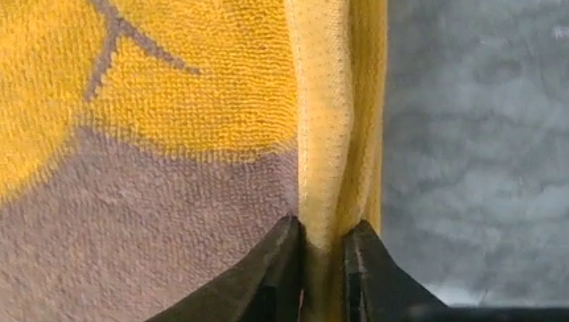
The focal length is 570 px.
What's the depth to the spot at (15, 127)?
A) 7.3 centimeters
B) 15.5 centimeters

B)

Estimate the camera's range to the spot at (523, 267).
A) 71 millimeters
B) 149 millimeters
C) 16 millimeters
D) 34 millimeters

B)

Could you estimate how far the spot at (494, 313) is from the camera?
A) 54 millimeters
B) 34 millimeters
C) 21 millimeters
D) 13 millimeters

B)

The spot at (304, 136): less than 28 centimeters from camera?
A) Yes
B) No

A)

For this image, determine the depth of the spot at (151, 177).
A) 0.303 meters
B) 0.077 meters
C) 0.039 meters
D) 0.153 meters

D)

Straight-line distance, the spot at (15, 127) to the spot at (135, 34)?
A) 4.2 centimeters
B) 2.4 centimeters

A)

